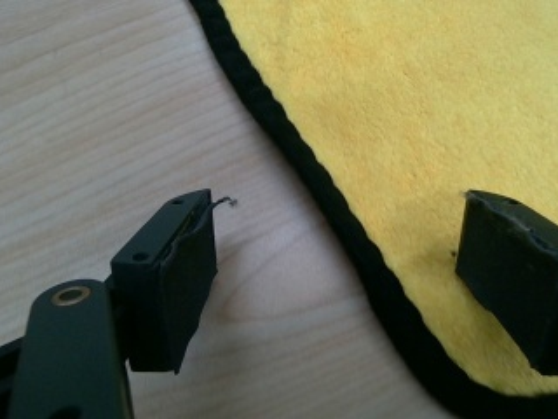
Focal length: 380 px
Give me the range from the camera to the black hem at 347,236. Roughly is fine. 11 cm, roughly.
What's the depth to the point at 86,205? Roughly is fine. Depth: 12 cm.
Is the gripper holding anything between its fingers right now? No, the gripper's fingers are open and not holding anything.
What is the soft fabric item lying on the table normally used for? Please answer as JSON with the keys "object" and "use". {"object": "cloth", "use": "wiping and cleaning surfaces"}
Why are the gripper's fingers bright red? They're black, not red.
